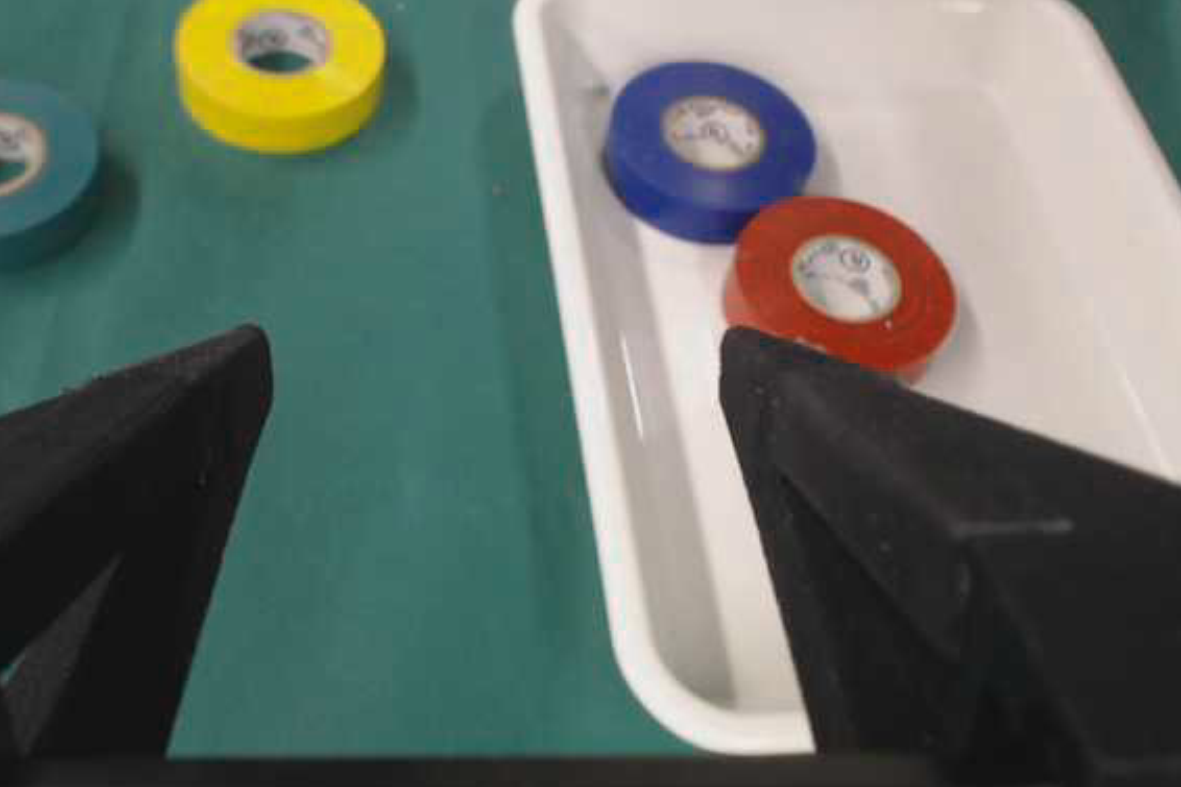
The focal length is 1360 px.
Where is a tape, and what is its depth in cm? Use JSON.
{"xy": [278, 55], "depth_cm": 48.9}
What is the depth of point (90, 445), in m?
0.109
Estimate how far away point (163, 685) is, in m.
0.125
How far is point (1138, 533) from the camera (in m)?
0.088
